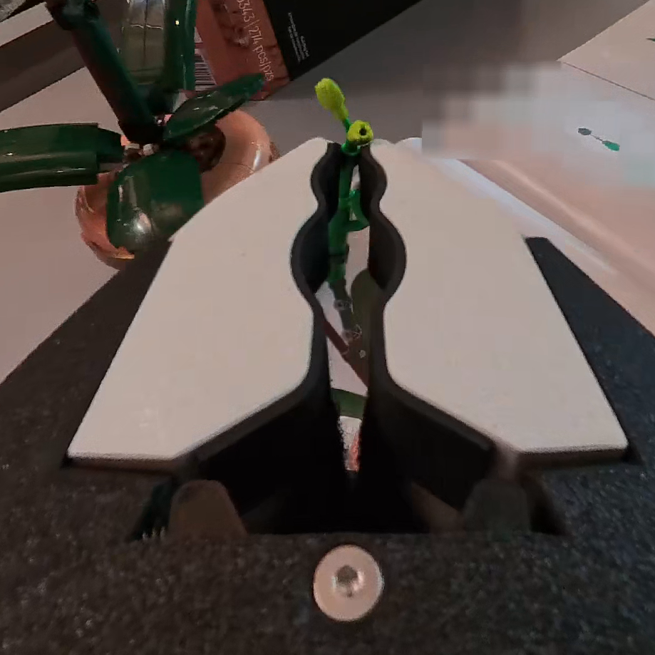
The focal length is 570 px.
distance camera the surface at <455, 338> 8.0 cm
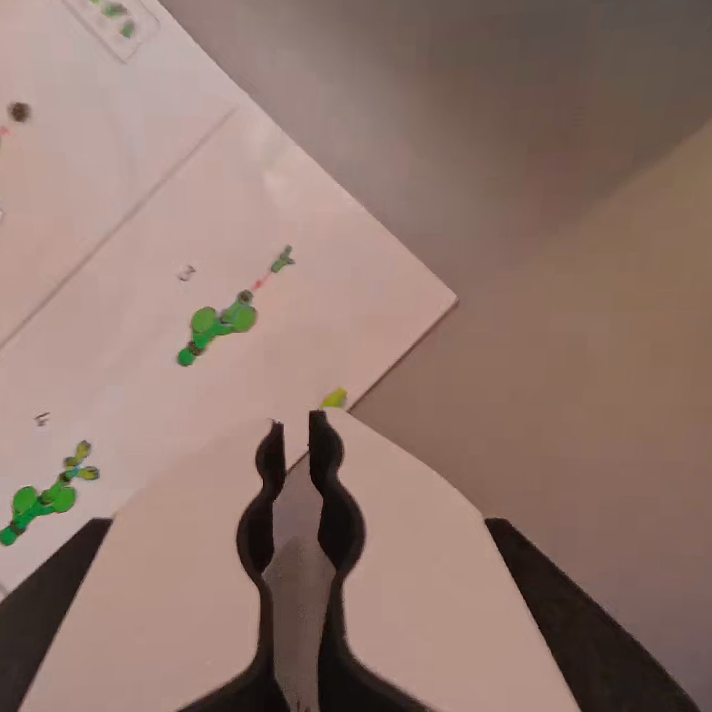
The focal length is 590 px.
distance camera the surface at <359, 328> 19.2 cm
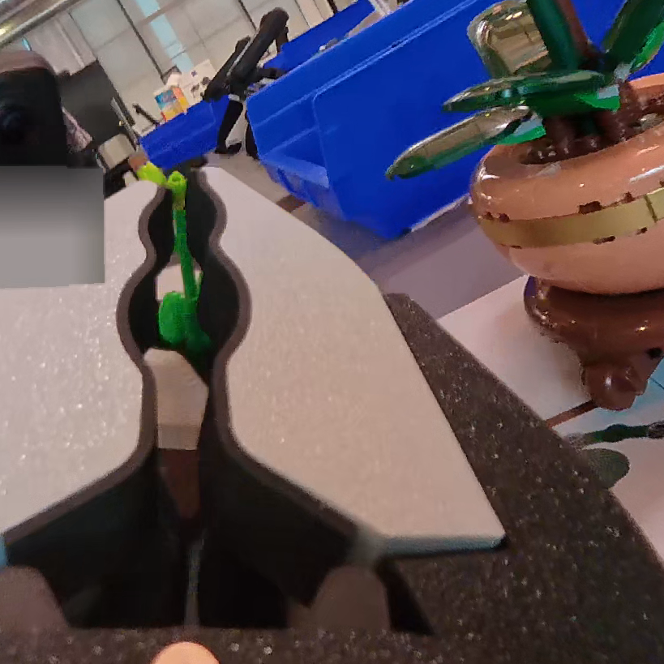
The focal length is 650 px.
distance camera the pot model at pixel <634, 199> 18.2 cm
